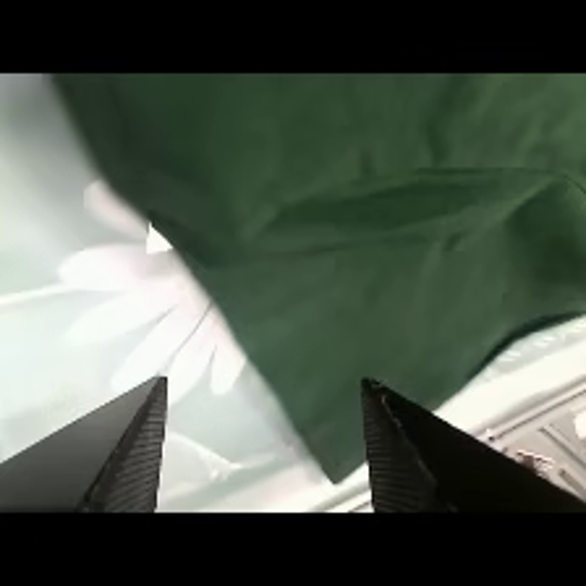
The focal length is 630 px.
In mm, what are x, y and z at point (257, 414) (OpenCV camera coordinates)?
(-6, 46, 258)

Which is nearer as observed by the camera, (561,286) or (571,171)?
(571,171)

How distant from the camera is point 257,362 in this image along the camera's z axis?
0.775 feet

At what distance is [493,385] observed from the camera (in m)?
0.39

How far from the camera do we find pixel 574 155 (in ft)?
0.89

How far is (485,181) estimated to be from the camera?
0.24 meters

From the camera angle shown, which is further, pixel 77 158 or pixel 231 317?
pixel 231 317

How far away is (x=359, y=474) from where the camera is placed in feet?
1.16

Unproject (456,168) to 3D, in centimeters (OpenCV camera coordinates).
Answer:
(6.7, -4.9, 23.1)

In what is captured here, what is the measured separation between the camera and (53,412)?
0.19 metres

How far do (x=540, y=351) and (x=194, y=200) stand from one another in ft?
0.98

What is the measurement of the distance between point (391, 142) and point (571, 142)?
4.26 inches

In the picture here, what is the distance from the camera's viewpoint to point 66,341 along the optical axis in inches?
7.06

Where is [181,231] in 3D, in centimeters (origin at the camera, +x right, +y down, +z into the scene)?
(-2.6, -2.0, 17.7)

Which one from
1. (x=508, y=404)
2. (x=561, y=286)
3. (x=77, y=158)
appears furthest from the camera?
(x=508, y=404)

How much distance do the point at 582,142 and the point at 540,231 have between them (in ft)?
0.14

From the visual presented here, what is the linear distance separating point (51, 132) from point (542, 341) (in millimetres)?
332

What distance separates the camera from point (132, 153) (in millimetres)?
152

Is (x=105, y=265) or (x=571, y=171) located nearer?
(x=105, y=265)

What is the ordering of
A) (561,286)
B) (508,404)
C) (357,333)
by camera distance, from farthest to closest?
(508,404)
(561,286)
(357,333)

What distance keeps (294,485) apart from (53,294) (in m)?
0.19

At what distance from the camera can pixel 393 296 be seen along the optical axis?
26.1 cm

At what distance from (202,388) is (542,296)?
0.683 feet
